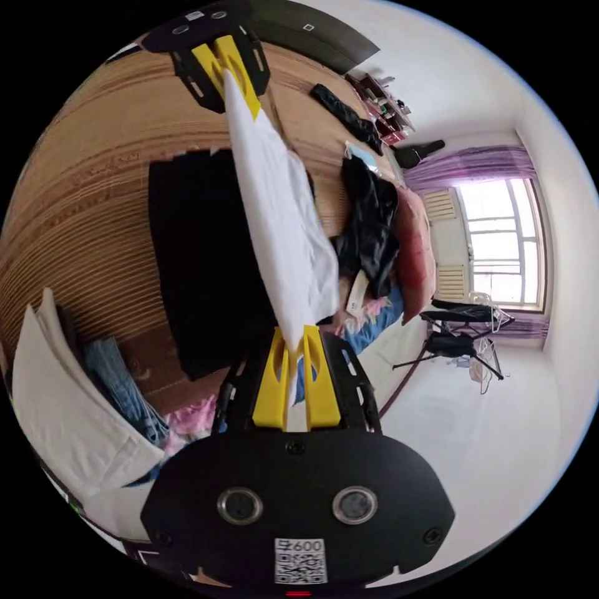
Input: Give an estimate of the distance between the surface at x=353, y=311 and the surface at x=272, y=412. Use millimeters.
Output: 365 millimeters.
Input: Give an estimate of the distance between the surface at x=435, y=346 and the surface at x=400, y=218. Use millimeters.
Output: 1243 millimeters.
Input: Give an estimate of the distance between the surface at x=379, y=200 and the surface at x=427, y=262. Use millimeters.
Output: 312 millimeters.
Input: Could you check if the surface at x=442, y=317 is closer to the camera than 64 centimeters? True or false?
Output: False.
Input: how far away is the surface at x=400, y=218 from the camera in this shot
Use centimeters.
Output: 44.2 centimeters.
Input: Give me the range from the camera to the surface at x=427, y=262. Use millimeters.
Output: 515 millimeters.
